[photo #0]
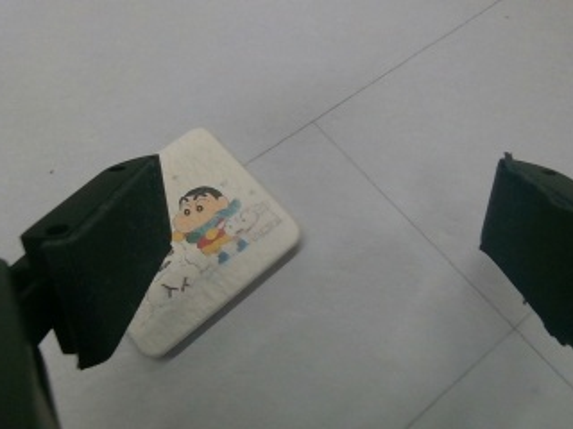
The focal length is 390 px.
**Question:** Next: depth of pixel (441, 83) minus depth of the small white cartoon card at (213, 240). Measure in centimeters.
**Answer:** 2.4

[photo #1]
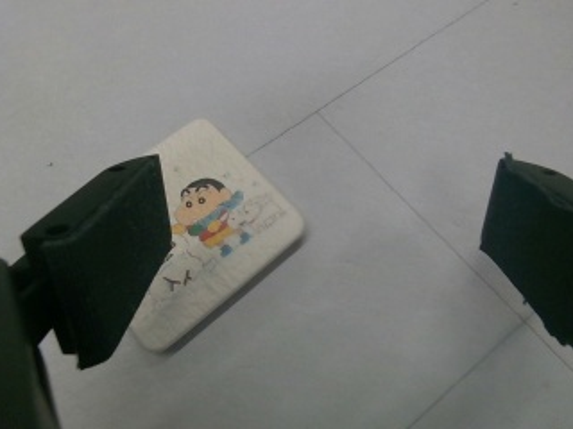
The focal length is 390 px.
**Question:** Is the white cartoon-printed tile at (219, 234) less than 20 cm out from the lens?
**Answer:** yes

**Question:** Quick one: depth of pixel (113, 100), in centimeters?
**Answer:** 15.1

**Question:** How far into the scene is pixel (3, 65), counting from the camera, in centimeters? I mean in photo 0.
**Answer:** 16.9

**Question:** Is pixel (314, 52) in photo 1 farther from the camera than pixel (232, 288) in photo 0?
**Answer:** yes

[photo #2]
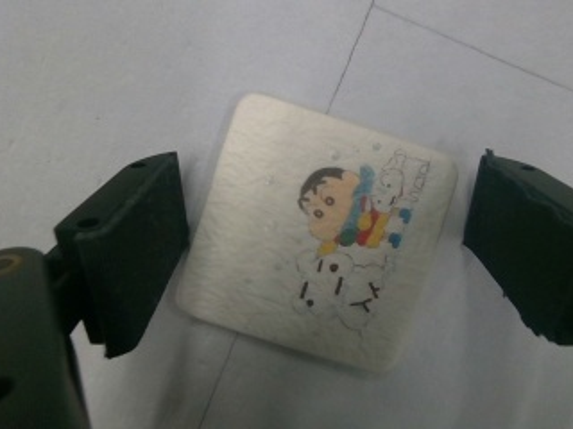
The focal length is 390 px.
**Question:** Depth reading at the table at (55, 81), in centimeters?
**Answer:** 10.0

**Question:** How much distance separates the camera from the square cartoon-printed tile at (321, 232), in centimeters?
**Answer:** 9.4

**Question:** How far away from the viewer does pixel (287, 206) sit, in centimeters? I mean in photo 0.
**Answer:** 12.9

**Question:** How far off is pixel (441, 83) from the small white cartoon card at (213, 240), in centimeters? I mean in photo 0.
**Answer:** 10.2

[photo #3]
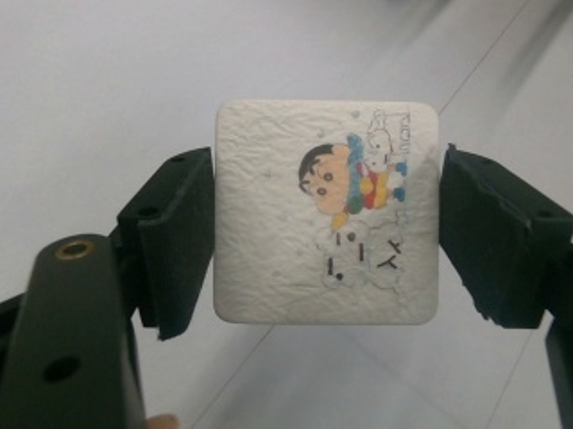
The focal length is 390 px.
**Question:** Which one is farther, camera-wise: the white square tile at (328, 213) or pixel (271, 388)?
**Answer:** pixel (271, 388)

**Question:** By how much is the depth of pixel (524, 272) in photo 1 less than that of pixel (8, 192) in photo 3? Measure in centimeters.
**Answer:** 11.6

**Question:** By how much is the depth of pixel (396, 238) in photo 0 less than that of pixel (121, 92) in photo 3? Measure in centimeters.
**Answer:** 9.0

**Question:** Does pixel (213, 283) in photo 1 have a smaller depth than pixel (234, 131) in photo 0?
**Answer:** yes

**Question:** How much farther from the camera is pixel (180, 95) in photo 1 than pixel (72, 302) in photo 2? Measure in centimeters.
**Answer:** 8.4

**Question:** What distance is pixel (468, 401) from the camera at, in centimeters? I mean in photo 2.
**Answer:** 10.1

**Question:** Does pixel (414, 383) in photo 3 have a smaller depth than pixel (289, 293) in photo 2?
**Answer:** no

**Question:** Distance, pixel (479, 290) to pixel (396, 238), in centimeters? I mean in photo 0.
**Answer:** 2.8

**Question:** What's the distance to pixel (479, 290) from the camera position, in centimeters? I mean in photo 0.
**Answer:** 11.2

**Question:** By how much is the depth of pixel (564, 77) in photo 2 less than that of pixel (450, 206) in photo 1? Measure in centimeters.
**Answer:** 2.1

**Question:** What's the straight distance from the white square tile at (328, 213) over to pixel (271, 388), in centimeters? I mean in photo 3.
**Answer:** 9.7

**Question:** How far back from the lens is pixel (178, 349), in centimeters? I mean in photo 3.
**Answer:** 15.7

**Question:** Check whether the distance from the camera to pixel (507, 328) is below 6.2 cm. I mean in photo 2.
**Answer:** no

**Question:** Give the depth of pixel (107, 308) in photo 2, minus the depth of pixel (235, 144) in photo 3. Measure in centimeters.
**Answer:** -2.6

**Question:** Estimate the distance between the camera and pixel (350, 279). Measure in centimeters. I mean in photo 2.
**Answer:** 9.5

